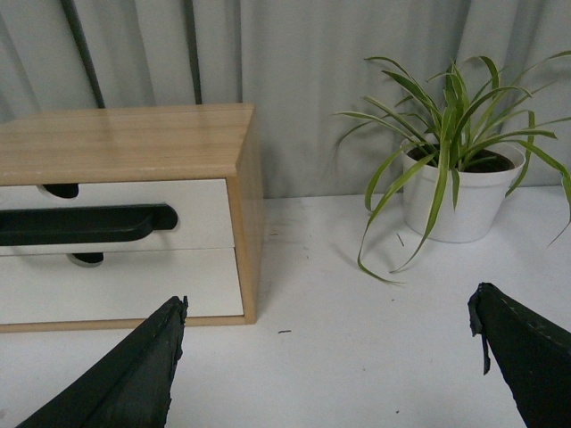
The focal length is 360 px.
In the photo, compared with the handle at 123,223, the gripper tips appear lower.
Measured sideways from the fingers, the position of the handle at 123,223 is 15.9 centimetres left.
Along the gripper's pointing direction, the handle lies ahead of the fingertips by 20.5 centimetres.
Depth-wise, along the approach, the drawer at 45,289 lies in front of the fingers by 22.9 centimetres.
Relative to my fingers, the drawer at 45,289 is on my left.
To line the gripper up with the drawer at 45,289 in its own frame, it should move 28.2 centimetres left and 20.0 centimetres down.
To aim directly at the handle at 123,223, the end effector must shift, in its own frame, down.
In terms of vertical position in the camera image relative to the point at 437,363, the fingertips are further up.
